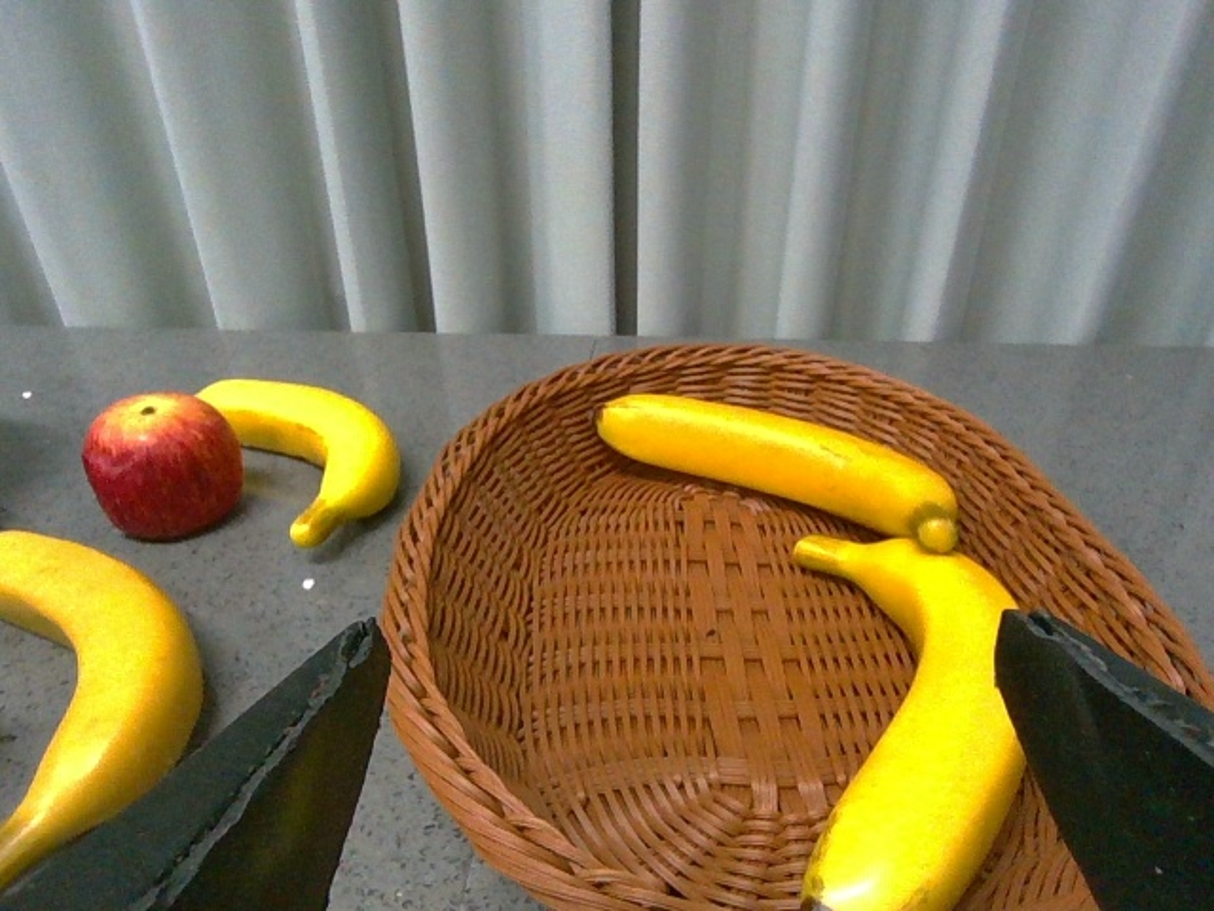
Q1. After a vertical flip of this frame, where would the curved banana @ (x=932, y=743) appear: left or right?
A1. right

Q2. With col = 1 - int(2 * x / width), which index would the curved banana @ (x=932, y=743) get, column 0 or column 1?
A2. column 0

Q3. After applying np.flipud to the image, which would appear higher, the curved banana @ (x=932, y=743) or the straight banana @ (x=776, y=462)?
A3. the curved banana

